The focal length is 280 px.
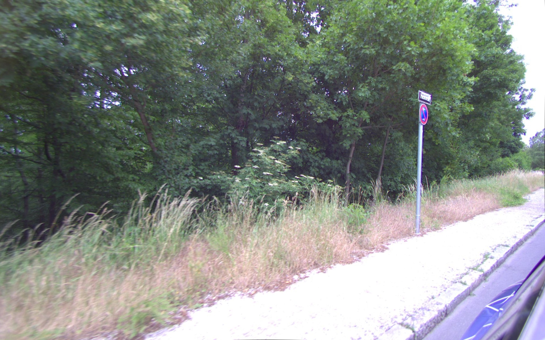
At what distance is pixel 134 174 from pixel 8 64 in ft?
13.6

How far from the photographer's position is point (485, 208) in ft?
31.3

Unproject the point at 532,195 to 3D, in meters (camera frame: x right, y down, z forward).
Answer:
(13.50, 1.39, 14.43)

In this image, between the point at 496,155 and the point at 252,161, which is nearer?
the point at 252,161

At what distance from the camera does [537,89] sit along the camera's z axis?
22.6 m

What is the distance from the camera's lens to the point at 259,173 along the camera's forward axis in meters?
7.96

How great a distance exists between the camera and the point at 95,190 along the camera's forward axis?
762 cm

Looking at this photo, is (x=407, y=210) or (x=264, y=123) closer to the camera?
(x=407, y=210)

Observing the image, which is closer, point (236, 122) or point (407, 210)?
point (407, 210)

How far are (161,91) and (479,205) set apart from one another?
10.3 m

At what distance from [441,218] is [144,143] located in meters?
8.33

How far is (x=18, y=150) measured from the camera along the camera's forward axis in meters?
8.03

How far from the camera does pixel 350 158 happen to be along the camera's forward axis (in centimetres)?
1117

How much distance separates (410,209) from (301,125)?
17.4ft

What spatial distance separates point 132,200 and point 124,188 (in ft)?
2.40

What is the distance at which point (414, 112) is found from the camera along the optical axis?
11.3 metres

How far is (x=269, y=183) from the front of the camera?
26.0 ft

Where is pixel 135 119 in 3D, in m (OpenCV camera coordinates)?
(-3.73, -1.27, 7.86)

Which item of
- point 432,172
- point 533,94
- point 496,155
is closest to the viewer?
point 432,172

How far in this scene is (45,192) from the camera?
19.3 ft

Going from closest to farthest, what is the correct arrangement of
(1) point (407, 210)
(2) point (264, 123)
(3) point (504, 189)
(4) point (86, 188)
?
1. (1) point (407, 210)
2. (4) point (86, 188)
3. (2) point (264, 123)
4. (3) point (504, 189)

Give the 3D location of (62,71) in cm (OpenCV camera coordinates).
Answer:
(-245, -109, 334)

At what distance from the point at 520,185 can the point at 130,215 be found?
19292mm
